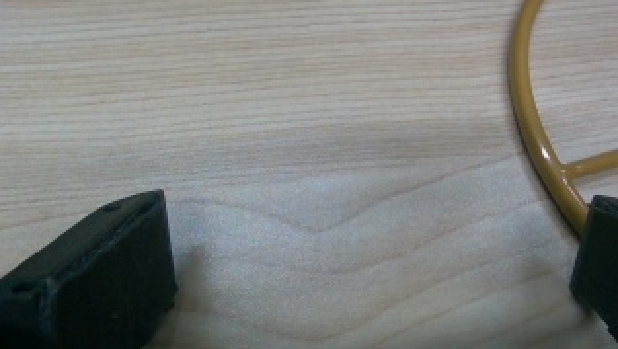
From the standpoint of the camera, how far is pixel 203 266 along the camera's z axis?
0.400ft

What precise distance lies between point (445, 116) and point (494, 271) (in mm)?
54

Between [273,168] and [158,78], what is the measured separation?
0.167 feet

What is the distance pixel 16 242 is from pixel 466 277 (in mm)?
129

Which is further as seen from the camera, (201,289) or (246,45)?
(246,45)

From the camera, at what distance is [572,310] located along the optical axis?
0.382 ft

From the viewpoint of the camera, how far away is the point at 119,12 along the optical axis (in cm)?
15.9

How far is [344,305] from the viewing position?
0.12 metres

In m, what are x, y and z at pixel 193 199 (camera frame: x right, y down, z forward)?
(-0.035, 0.008, 0.130)

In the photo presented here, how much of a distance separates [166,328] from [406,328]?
65 mm

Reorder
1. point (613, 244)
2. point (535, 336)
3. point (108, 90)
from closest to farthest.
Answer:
point (613, 244)
point (535, 336)
point (108, 90)

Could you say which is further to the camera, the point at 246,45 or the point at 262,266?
the point at 246,45

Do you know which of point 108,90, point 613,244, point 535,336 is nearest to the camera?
point 613,244

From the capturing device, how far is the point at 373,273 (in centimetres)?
12.1

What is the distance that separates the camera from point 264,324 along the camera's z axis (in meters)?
0.12

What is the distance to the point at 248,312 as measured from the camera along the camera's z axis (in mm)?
117

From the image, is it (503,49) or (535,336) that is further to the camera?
(503,49)

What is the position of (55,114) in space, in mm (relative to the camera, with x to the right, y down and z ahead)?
(-81, -19, 140)

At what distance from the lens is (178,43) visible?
153 millimetres

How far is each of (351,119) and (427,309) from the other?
2.56 inches

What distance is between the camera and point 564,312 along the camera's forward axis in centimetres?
11.7

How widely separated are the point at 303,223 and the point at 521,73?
0.09 metres

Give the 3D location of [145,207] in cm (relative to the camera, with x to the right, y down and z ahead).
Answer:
(-3.1, 0.7, 8.3)
